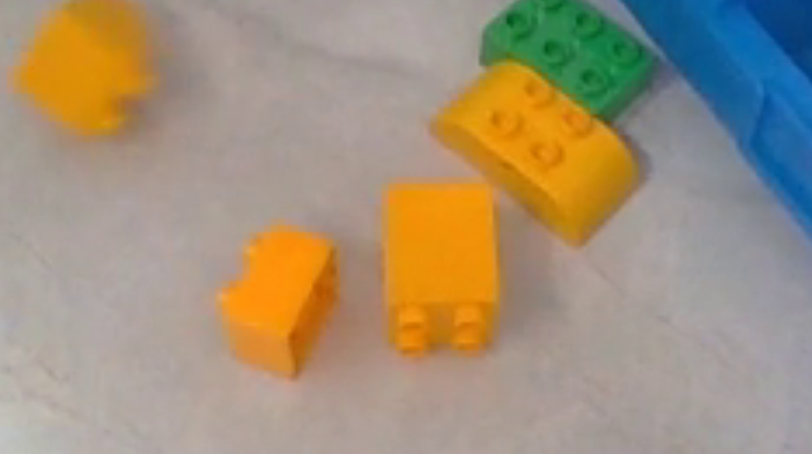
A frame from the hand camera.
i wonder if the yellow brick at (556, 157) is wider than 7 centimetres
No
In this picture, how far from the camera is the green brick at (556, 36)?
44.5 centimetres
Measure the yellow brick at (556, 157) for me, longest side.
5.9 centimetres
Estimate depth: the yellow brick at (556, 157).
42.0 centimetres
